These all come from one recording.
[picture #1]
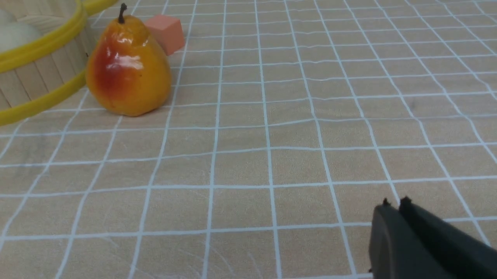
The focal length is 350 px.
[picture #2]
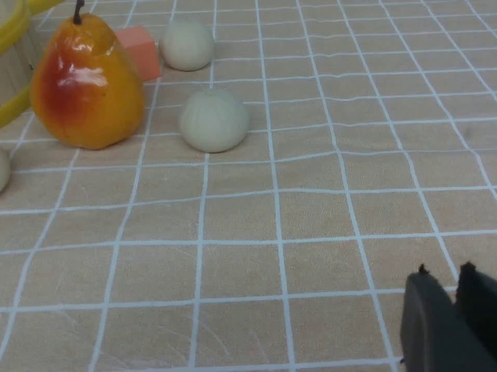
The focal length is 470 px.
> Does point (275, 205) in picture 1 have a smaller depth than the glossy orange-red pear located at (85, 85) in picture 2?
Yes
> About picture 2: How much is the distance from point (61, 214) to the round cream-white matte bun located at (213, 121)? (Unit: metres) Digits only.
0.121
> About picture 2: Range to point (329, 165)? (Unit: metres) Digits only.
0.337
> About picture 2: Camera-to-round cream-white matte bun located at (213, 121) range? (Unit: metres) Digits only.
0.336
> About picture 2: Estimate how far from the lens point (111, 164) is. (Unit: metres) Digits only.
0.347
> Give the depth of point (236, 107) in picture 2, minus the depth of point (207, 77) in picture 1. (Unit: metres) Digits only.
-0.073
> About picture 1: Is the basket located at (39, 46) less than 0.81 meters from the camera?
Yes
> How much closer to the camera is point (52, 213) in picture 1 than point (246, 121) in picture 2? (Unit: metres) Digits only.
0.083
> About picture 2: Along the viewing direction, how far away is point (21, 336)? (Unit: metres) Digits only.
0.239
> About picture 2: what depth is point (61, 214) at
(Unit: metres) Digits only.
0.307
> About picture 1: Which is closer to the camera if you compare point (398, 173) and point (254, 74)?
point (398, 173)
